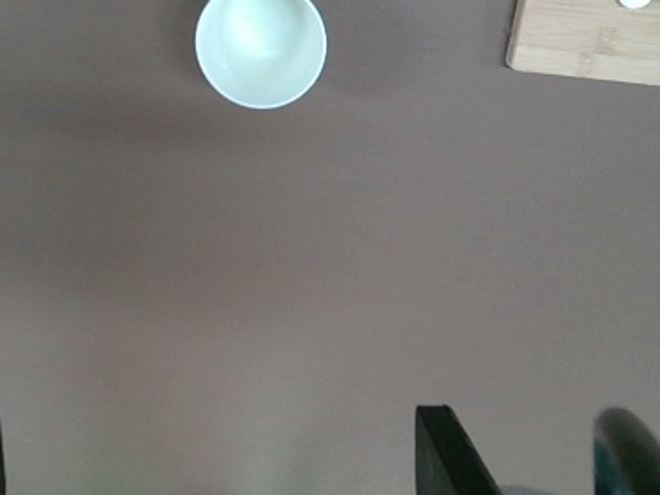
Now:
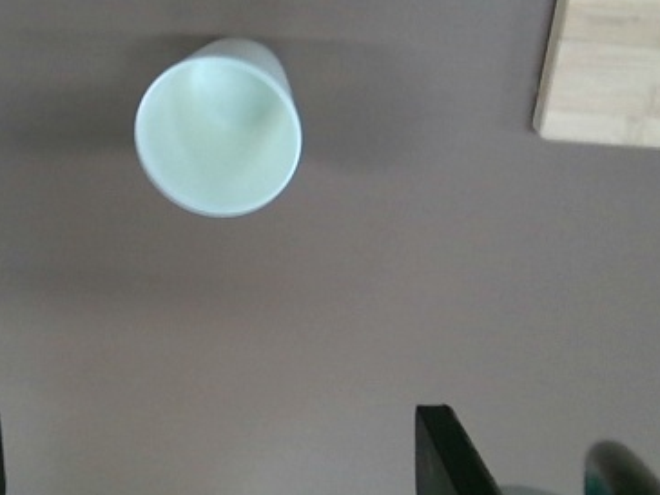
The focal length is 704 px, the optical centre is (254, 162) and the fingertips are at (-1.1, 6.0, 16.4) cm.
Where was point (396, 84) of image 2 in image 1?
[396, 23]
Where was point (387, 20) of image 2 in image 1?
out of view
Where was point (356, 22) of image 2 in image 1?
out of view
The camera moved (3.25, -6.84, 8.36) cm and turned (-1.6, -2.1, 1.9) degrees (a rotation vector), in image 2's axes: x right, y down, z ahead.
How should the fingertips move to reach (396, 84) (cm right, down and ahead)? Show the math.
Match in image 1: (396, 23)
Lens distortion: small
Corrected for the turn = (396, 23) rotated by (1.6, 2.1, -1.9) degrees = (419, -4)
Disparity in y = -4 - 84 = -88 px
Pixels from centre = -4 - 162 = -166 px
Depth = (focal length * move down - pixels from centre * move ahead) / disparity = (704 * (-6.84) - (-166) * 8.36) / (-88) = (-4815.36 - (-1387.76)) / (-88) = -3427.6 / (-88) = 38.9 cm
Right of the camera = (x - centre x) * depth / focal length = (396 - 254) * 38.9 / 704 = 7.8 cm
Down from the camera = (y - centre y) * depth / focal length = (84 - 162) * 38.9 / 704 = -4.3 cm
Offset = (right, down, depth) - fingertips = (7.8, -4.3, 38.9) - (-1.1, 6.0, 16.4) = (8.9, -10.3, 22.5) cm
Between the fingers? no
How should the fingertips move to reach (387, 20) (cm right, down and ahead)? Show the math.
Match in image 1: out of view, so can't triangulate
Depth ≈ 37.0 cm
Right of the camera = (x - centre x) * depth / focal length = (387 - 254) * 37.0 / 704 = 7.0 cm
Down from the camera = (y - centre y) * depth / focal length = (20 - 162) * 37.0 / 704 = -7.5 cm
Offset = (right, down, depth) - fingertips = (7.0, -7.5, 37.0) - (-1.1, 6.0, 16.4) = (8.1, -13.5, 20.6) cm
Between the fingers? no
